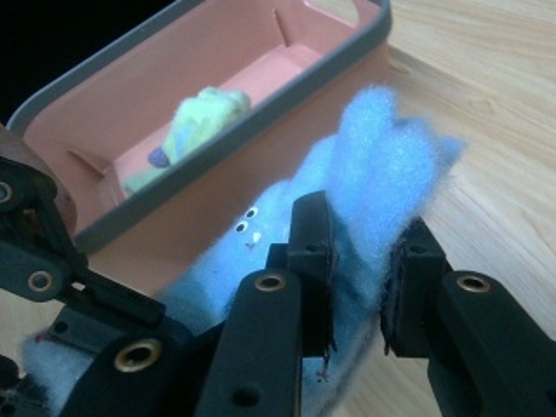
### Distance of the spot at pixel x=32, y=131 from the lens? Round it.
33cm or so.

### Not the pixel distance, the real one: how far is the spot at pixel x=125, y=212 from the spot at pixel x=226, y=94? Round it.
13cm or so.

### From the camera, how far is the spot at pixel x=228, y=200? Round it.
Somewhere near 25cm.

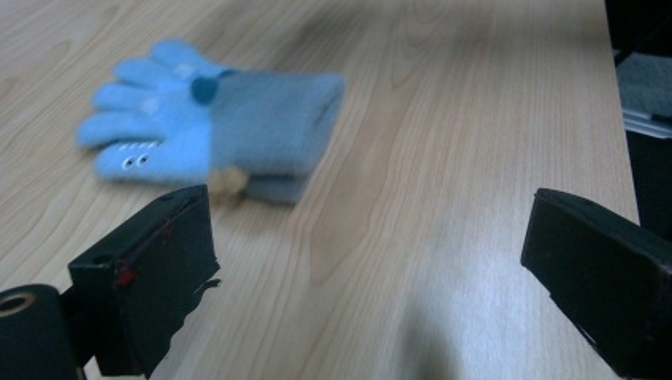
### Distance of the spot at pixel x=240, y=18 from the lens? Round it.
25cm or so.

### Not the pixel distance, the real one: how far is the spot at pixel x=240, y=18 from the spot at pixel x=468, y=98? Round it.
17cm or so.

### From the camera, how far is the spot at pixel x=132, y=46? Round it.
Somewhere near 23cm.

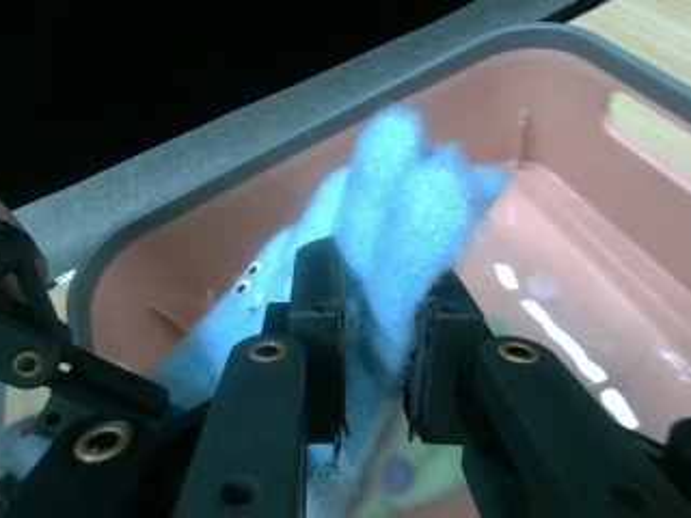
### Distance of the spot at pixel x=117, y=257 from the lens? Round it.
22cm or so.

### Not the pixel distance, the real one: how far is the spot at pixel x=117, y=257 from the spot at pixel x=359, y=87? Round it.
23cm or so.

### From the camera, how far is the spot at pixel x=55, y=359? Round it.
Somewhere near 9cm.

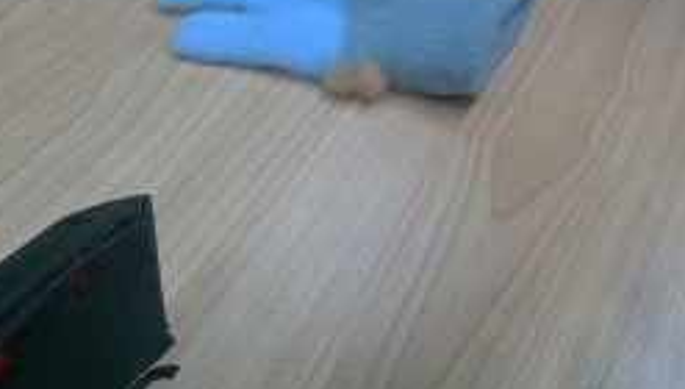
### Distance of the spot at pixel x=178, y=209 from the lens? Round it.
16cm or so.

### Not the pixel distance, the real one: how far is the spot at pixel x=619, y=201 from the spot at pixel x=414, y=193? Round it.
5cm or so.

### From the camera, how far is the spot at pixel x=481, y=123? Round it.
Somewhere near 17cm.

